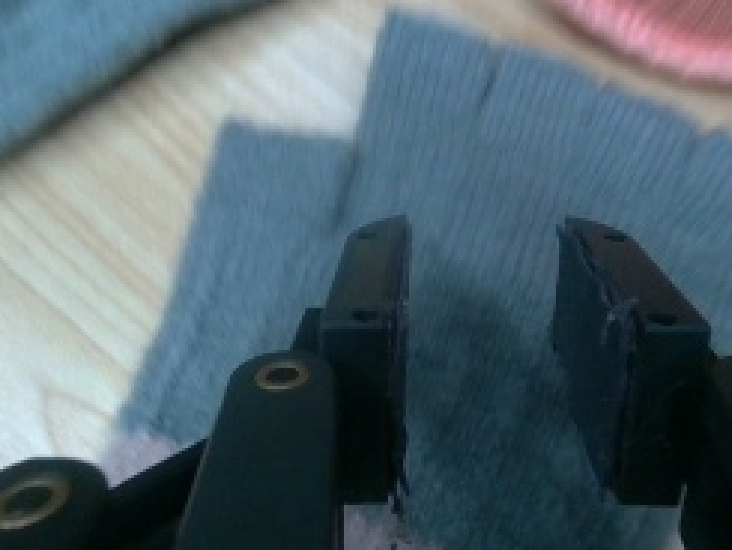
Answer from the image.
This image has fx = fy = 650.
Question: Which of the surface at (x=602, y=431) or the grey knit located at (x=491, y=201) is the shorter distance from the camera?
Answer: the surface at (x=602, y=431)

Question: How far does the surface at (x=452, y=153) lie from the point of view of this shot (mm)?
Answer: roughly 135 mm

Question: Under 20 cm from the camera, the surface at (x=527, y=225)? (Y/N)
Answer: Y

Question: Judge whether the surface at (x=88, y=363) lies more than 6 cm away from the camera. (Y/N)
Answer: Y

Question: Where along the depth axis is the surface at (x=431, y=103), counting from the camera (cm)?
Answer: roughly 14.0 cm

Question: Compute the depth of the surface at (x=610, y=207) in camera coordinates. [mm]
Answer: roughly 117 mm

